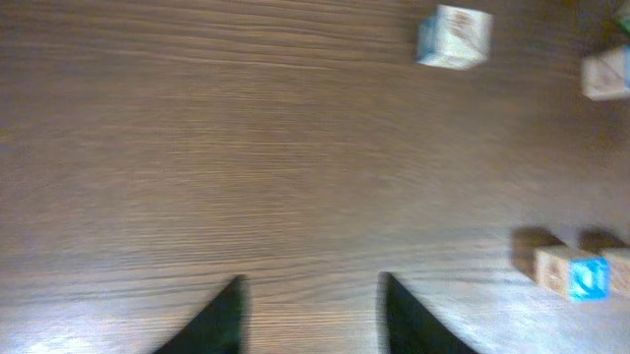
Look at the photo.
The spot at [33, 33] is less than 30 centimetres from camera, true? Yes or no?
yes
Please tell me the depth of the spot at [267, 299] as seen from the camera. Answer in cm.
Roughly 23.3 centimetres.
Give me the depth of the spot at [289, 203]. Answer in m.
0.230 metres, roughly.
